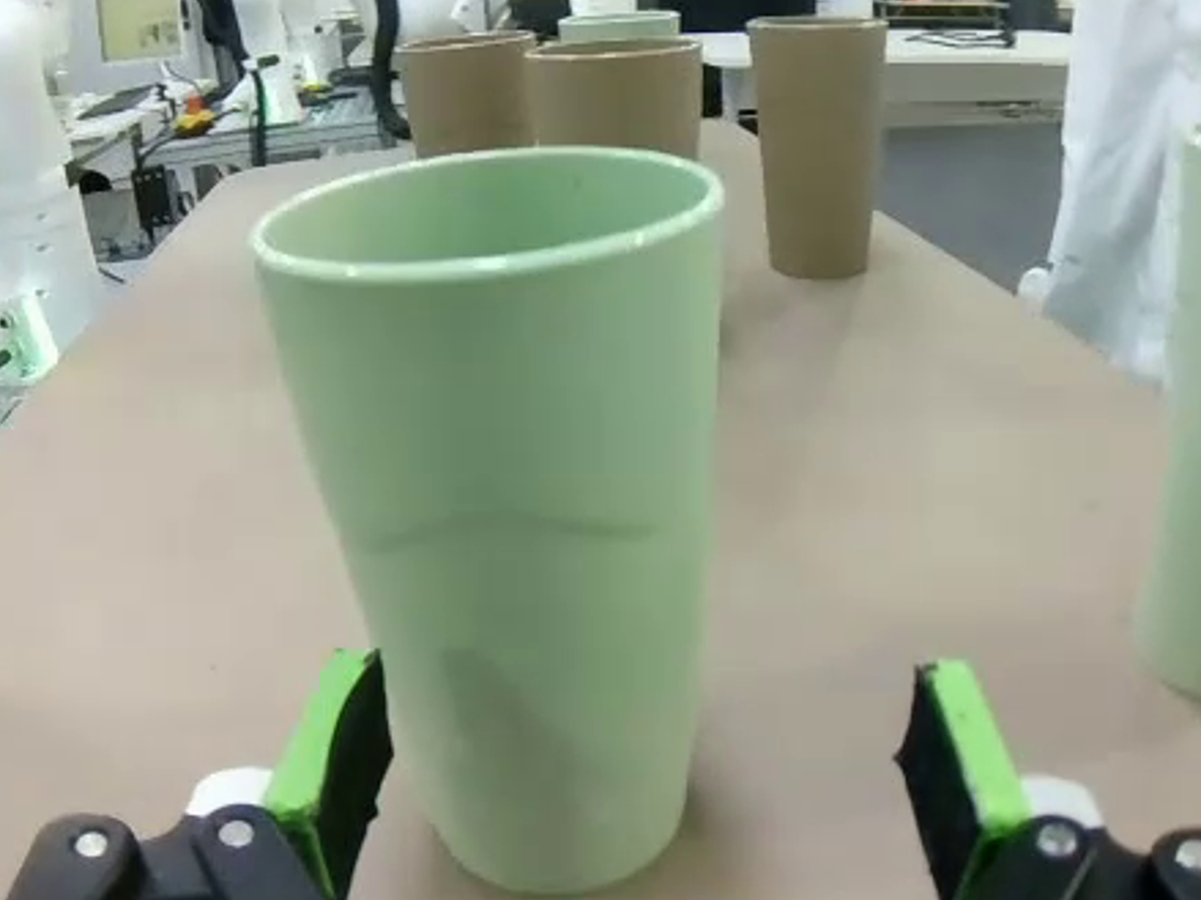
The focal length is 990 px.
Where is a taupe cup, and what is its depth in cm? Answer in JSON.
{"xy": [816, 67], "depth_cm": 54.9}
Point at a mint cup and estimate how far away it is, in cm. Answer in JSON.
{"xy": [493, 321], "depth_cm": 14.9}
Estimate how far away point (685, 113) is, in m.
0.46
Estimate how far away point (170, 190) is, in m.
2.43
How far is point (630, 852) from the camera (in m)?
0.22
